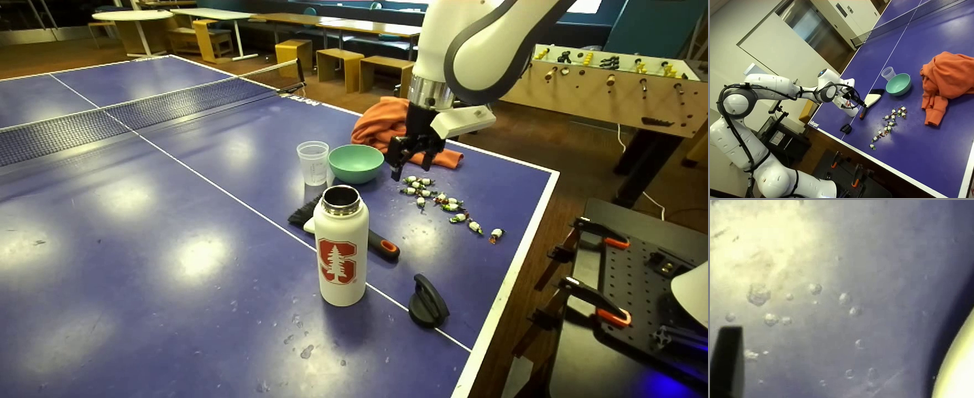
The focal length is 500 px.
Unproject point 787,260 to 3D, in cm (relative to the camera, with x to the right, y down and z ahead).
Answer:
(-3.4, -2.3, 30.2)

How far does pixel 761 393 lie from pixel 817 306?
7.6cm

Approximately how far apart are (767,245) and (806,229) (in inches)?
0.98

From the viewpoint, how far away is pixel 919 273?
32.0 cm

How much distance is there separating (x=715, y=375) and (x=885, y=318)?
0.215 meters

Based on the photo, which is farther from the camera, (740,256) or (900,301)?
(900,301)

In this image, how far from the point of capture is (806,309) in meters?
0.319

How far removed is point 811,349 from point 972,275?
0.113 metres

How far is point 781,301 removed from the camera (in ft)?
1.029

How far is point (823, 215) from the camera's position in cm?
29.4

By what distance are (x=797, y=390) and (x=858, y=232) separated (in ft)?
0.391

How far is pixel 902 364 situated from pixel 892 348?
0.016 m

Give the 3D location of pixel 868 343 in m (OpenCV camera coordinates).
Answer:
(0.017, 0.029, 0.337)

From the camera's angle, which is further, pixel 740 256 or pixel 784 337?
pixel 784 337

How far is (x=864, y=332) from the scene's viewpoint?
332 millimetres

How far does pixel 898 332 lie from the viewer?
33.7 cm

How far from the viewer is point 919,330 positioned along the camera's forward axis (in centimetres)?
33.9

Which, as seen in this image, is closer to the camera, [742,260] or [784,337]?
[742,260]

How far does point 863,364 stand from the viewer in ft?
1.127

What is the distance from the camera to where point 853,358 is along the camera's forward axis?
0.340m

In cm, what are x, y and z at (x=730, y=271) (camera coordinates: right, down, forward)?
(-6.8, -1.7, 30.0)
